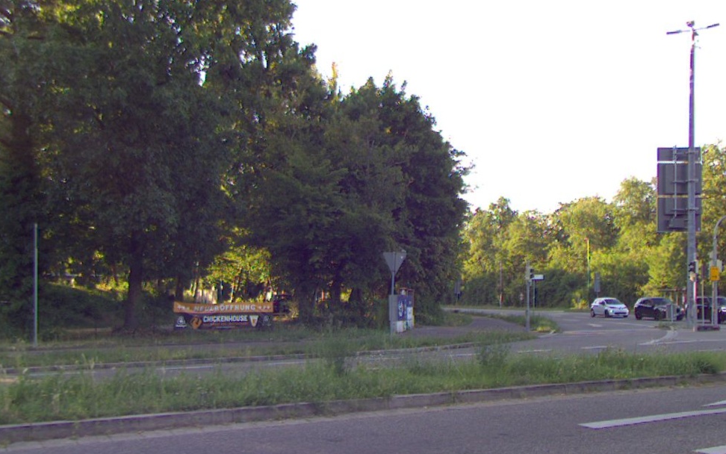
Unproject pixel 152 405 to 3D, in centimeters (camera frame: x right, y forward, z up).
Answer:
(-221, 753, -180)

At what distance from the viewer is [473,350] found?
33.8 feet

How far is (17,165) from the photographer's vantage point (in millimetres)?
23508

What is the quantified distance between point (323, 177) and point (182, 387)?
70.1 feet

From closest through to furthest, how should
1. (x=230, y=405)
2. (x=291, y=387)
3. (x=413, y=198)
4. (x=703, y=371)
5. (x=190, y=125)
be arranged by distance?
(x=230, y=405)
(x=291, y=387)
(x=703, y=371)
(x=190, y=125)
(x=413, y=198)

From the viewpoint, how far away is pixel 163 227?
23660mm

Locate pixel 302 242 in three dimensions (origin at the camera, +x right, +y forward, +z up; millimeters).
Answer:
(-2433, 29531, -599)

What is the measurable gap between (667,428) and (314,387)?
3.82 meters

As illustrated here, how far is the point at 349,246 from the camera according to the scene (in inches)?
1160

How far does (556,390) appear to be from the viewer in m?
10.1

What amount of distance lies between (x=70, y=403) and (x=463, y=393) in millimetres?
4793

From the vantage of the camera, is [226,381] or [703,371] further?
[703,371]

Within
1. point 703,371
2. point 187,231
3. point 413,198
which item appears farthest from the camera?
point 413,198

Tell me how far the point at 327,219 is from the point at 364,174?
12.2ft

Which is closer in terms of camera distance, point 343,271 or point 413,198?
point 343,271

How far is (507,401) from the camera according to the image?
9.04 metres

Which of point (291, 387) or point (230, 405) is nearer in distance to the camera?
point (230, 405)

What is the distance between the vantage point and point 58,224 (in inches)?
896

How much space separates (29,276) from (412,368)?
17.1m

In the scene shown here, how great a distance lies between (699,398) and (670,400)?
557mm

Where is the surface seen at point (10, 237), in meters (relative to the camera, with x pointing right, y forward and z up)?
(-11.22, 23.01, -0.31)

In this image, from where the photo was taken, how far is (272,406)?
797cm

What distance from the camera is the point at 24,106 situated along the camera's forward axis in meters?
20.5
